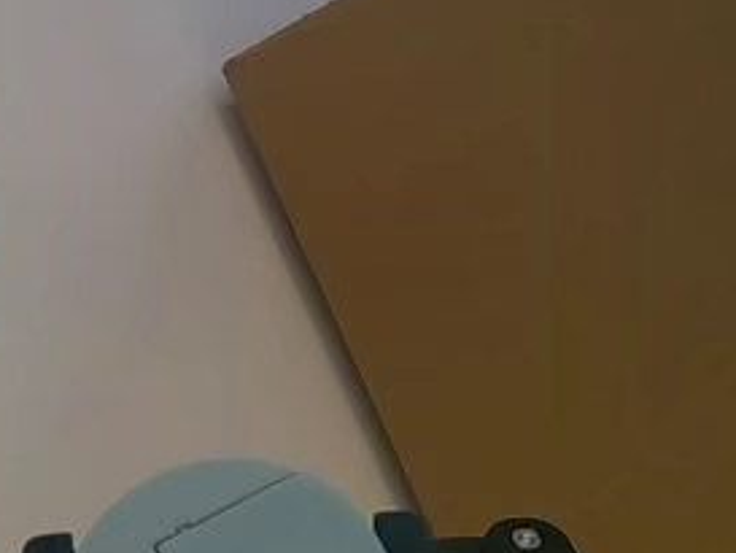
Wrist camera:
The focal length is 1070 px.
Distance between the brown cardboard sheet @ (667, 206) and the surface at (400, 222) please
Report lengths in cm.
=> 19.0 centimetres
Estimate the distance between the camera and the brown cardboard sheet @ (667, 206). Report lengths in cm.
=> 77.8 centimetres
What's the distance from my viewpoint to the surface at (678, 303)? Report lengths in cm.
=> 79.4 centimetres
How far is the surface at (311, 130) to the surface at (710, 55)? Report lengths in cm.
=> 28.7 centimetres
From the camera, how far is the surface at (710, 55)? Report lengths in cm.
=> 74.5 centimetres
